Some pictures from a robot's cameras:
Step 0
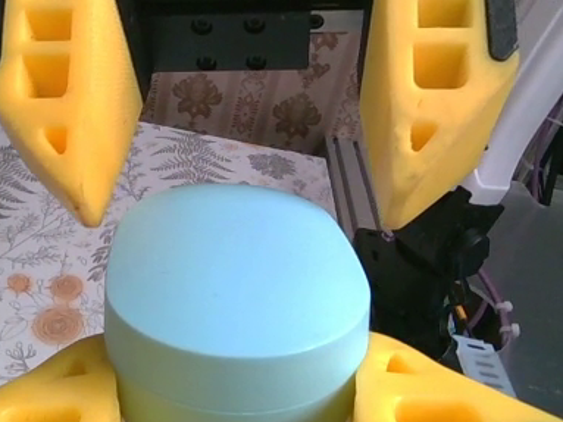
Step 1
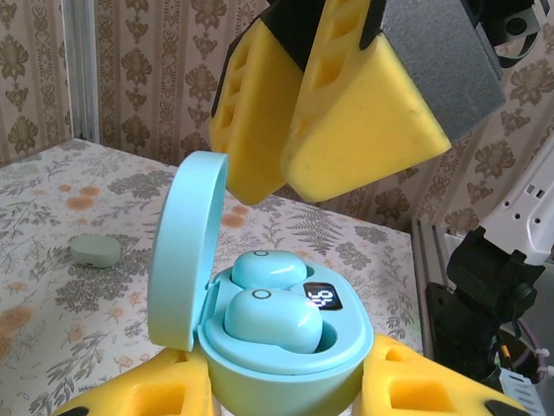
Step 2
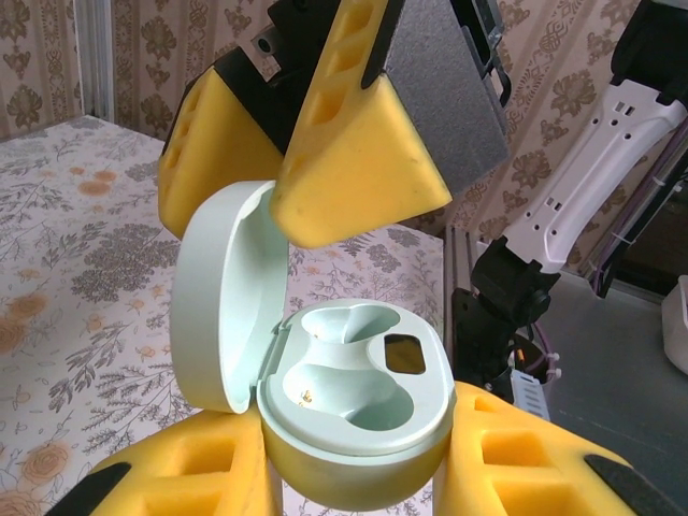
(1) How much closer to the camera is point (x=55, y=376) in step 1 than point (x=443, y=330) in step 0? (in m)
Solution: 0.193
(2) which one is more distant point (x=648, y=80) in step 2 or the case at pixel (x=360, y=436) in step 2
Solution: point (x=648, y=80) in step 2
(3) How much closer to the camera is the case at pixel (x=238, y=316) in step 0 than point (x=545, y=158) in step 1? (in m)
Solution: 0.302
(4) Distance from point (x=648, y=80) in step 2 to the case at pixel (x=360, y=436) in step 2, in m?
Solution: 0.459
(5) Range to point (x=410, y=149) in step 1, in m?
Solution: 0.095
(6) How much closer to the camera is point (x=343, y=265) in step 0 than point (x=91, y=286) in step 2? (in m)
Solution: 0.368
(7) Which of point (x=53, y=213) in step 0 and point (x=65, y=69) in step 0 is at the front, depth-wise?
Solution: point (x=65, y=69) in step 0
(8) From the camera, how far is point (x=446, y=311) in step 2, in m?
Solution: 0.600
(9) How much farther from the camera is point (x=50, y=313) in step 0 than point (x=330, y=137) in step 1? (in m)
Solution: 0.359
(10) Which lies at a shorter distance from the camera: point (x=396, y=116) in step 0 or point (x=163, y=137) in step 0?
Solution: point (x=396, y=116) in step 0
